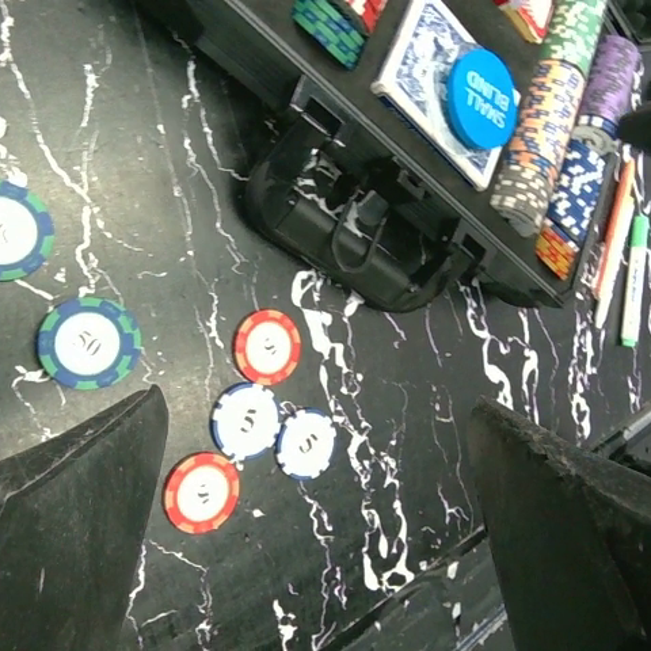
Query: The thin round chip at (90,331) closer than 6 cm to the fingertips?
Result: No.
